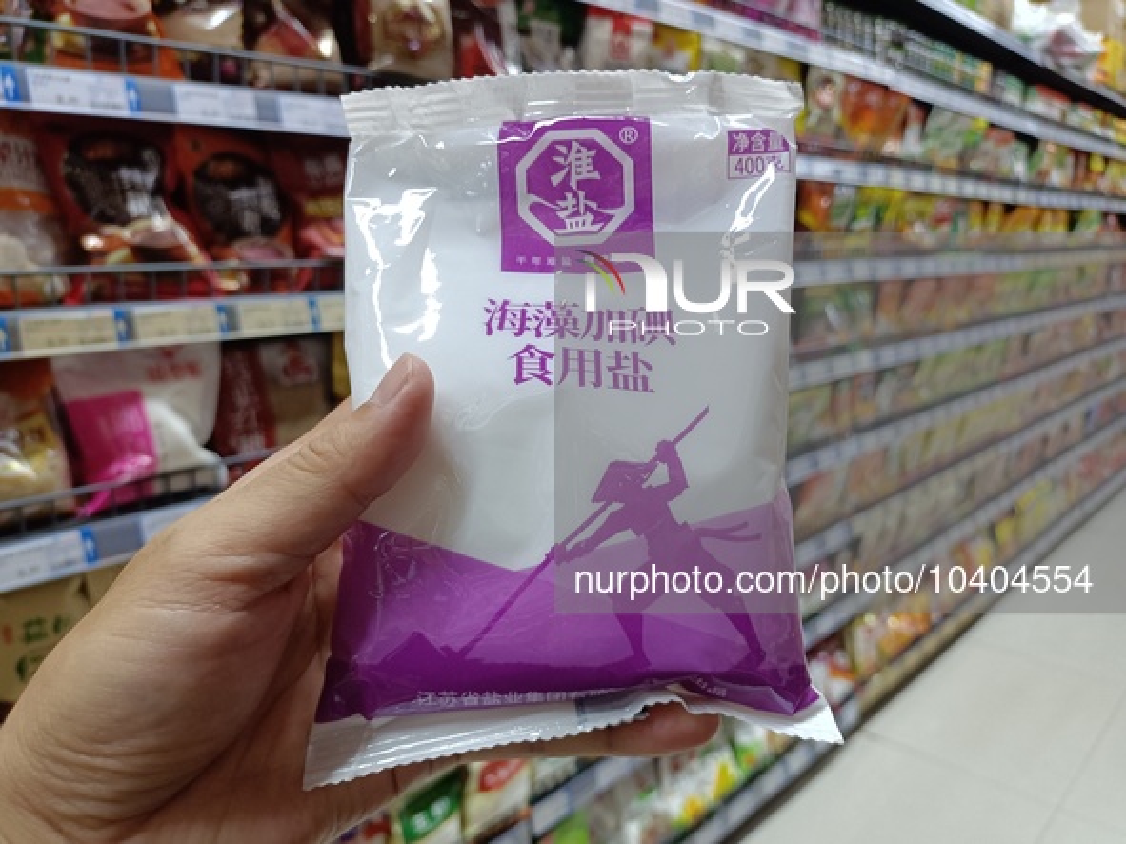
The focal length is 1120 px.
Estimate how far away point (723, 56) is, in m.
1.636
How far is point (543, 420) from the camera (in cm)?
86.9
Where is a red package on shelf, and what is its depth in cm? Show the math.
Pixel: (122, 208)
Endpoints: (73, 122), (174, 298)
Apparent size = √((174 − 73)² + (298 − 122)²) = 203 px
Physical size ≈ 21.0 cm
Distance from the camera = focal length × physical size ÷ apparent size = 1120 × 21.0 ÷ 203 = 115.9 cm
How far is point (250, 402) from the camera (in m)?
1.335
